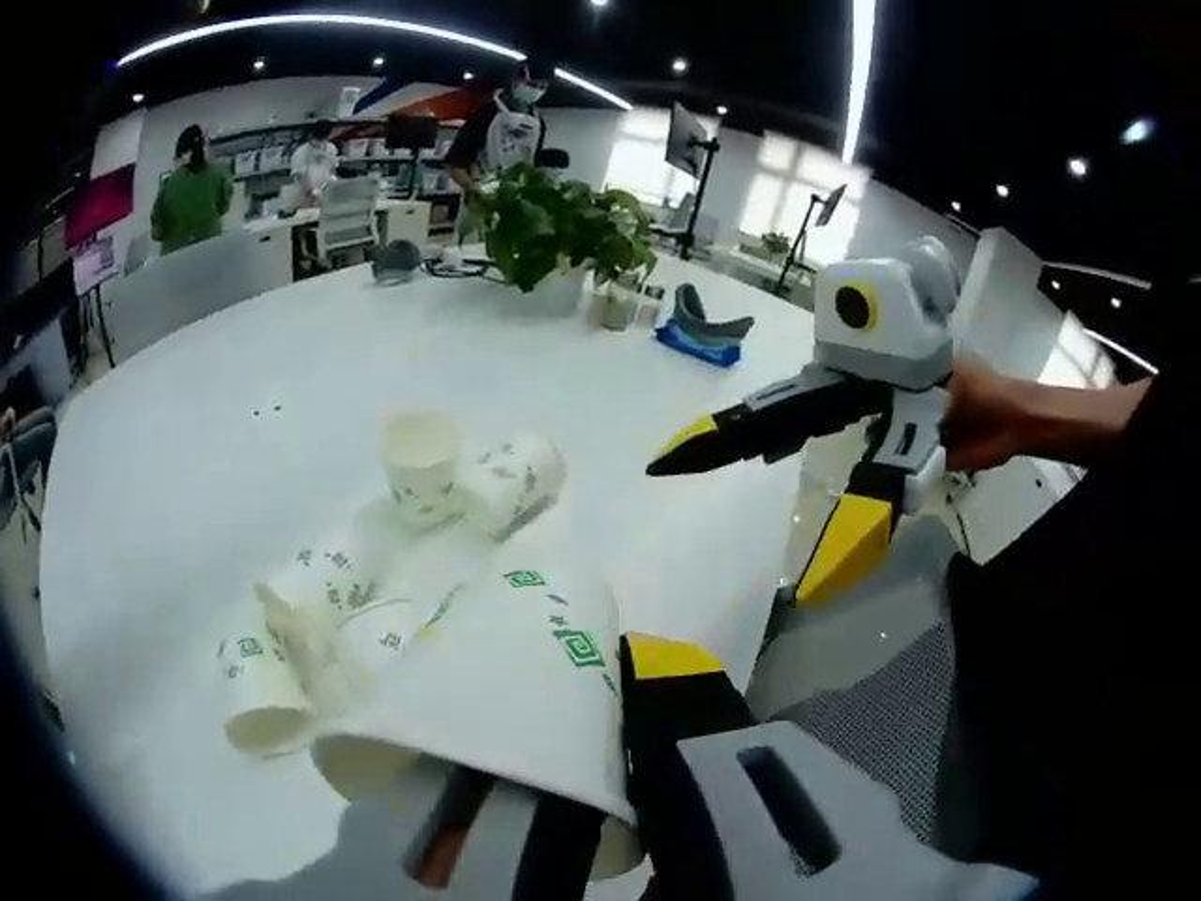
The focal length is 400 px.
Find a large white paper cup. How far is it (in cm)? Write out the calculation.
Position in the image: (511, 483)
Endpoints: (466, 515), (556, 450)
Size in the image = sqrt((556 - 466)^2 + (515 - 450)^2) = 111 px
Physical size ≈ 9.8 cm
Distance from the camera = focal length * physical size / size in the image = 400 * 9.8 / 111 = 35.3 cm
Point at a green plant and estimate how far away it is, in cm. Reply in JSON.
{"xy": [545, 224], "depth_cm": 61.8}
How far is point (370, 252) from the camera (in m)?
2.29
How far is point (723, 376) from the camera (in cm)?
73.2
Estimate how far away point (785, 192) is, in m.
4.12
